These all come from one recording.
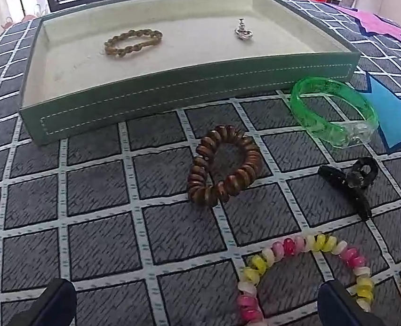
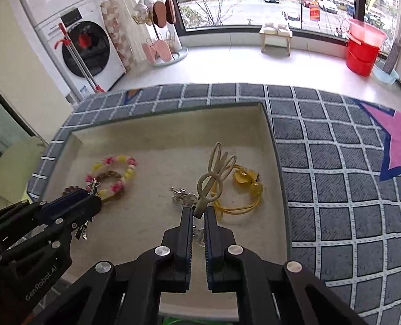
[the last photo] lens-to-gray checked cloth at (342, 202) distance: 0.157 m
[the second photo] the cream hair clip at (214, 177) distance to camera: 0.141 m
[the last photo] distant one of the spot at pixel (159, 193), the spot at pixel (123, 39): The spot at pixel (123, 39)
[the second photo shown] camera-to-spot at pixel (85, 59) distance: 1.148 m
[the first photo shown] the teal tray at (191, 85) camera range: 0.200 m
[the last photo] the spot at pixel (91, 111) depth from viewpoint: 0.339 m
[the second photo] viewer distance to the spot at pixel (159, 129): 0.239 m
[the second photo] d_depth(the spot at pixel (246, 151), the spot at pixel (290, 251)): 0.092 m
